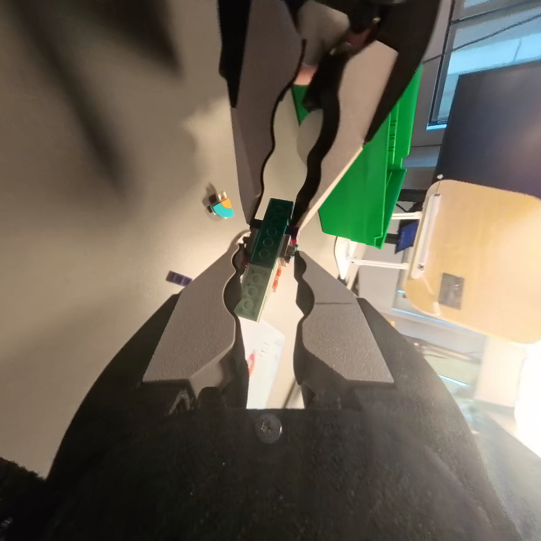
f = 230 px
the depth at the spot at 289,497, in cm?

Around 4 cm.

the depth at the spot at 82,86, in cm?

Around 11 cm.

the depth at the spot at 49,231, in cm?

Around 11 cm.

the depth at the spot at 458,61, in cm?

Around 193 cm.

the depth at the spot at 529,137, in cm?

Around 101 cm.

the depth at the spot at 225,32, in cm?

Around 9 cm.

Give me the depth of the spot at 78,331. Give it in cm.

Around 13 cm.

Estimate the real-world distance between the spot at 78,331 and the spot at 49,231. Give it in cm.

Around 6 cm.

